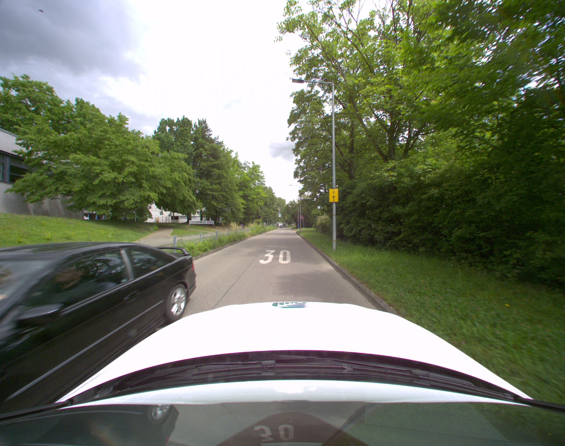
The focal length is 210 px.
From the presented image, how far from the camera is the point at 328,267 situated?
7180 millimetres

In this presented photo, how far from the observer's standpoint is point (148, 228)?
2250cm

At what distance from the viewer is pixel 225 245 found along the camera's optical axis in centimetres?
1368

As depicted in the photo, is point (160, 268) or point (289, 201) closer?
point (160, 268)

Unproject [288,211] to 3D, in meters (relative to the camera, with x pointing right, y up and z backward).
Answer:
(0.60, 3.79, -79.42)

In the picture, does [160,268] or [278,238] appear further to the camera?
[278,238]

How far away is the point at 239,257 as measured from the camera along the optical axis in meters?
9.50

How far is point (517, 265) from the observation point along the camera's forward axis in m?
4.39

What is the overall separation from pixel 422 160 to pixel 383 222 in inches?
110

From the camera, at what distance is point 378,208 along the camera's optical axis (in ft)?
30.5

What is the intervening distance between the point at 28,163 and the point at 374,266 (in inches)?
1163

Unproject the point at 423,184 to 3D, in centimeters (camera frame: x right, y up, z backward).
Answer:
(492, 130, -760)

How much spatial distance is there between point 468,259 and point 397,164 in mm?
4005

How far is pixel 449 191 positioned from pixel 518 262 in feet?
7.71

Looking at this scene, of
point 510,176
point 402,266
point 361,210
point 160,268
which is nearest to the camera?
point 160,268

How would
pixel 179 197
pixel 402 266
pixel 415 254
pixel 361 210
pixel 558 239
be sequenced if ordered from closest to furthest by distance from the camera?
1. pixel 558 239
2. pixel 402 266
3. pixel 415 254
4. pixel 361 210
5. pixel 179 197

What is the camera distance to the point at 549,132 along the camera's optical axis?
293 centimetres

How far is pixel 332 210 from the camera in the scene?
14.9 meters

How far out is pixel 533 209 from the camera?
383 cm

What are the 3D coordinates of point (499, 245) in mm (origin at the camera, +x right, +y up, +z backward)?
(5218, -577, -5190)

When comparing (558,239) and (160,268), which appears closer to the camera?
(160,268)

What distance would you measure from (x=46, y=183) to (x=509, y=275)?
98.5 feet

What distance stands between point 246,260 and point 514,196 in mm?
7888
